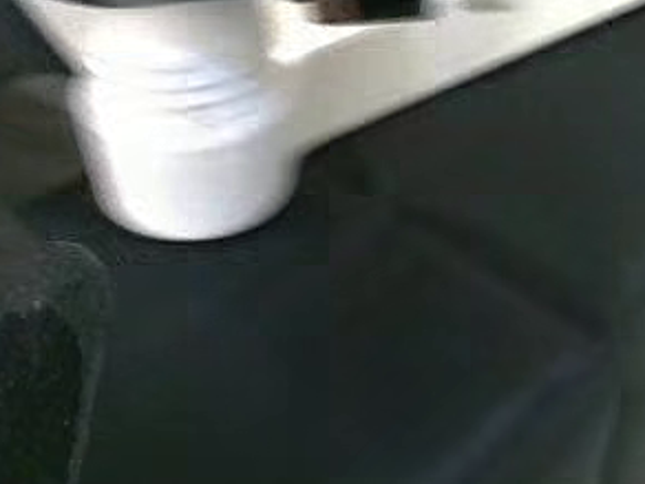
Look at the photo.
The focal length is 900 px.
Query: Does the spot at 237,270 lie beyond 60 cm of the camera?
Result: No
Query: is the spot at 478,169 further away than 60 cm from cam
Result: No
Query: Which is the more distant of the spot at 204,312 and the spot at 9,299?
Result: The spot at 204,312
